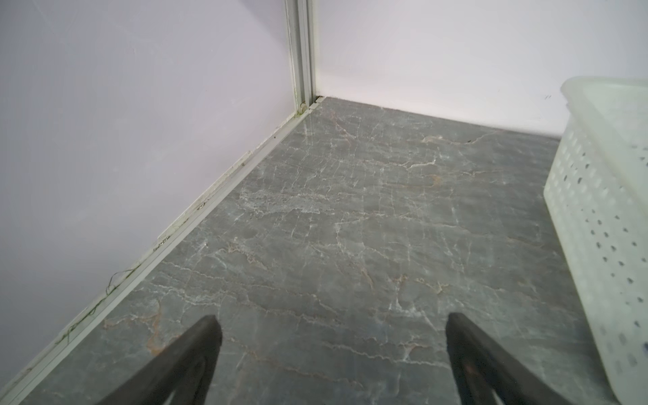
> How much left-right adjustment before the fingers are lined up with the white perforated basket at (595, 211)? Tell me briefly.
185 mm right, approximately.
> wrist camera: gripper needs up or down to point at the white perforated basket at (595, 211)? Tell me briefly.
Move the hand up.
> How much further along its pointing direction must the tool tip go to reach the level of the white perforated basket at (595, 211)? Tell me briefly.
Approx. 72 mm.
